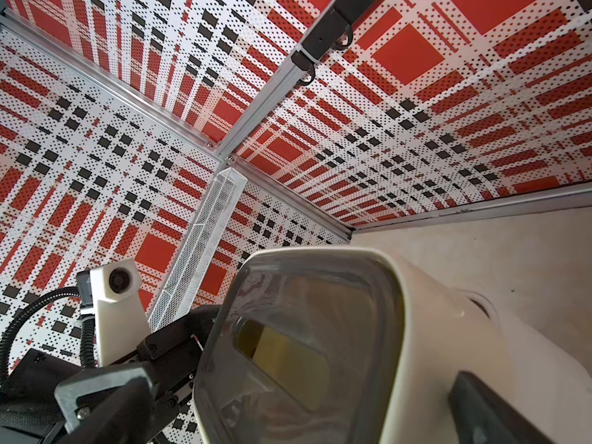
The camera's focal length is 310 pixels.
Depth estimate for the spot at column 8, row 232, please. It's roughly 602 millimeters from the lens.
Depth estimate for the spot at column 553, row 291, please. It's roughly 459 millimeters from the lens.
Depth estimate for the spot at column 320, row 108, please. It's roughly 562 millimeters from the lens.
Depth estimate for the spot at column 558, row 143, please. It's roughly 480 millimeters from the lens.
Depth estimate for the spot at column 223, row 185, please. It's roughly 730 millimeters from the lens.
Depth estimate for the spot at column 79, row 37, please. It's roughly 618 millimeters from the lens.
